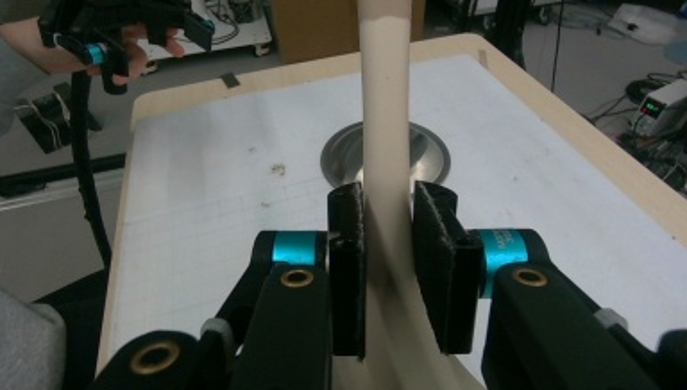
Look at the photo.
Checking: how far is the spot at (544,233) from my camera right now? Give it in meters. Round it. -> 0.36 m
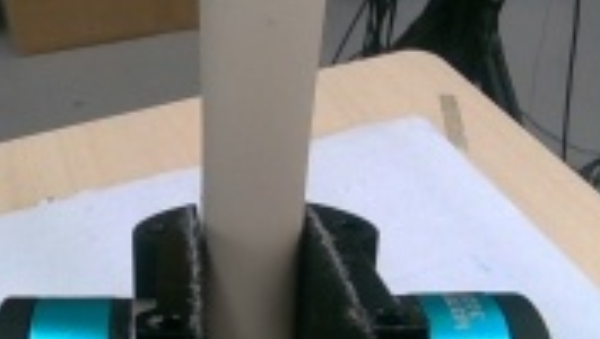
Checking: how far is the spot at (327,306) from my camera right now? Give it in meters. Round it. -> 0.09 m
